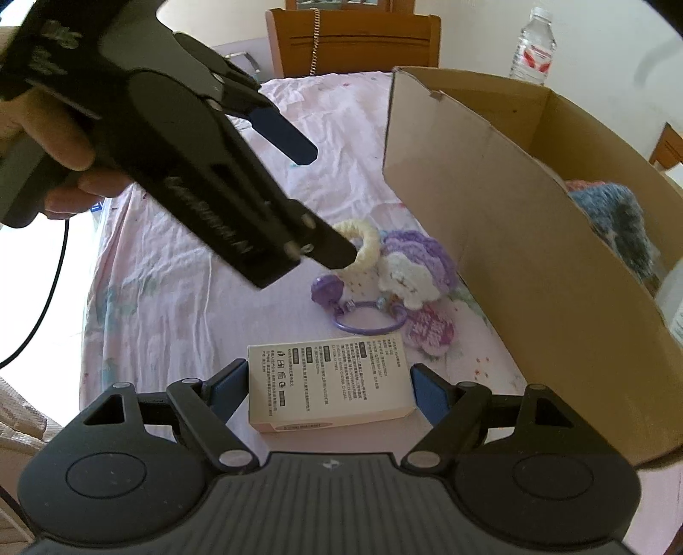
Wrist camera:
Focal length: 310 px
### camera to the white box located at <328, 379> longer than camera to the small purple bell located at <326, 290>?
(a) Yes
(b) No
b

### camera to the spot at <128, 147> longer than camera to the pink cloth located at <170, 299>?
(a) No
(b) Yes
a

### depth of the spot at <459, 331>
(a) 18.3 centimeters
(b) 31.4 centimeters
a

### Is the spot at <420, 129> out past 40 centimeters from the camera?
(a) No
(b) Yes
a

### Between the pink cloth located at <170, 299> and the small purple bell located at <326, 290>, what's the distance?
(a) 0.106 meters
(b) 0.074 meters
a

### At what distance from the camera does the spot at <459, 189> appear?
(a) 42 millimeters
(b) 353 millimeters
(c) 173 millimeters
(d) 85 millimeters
c

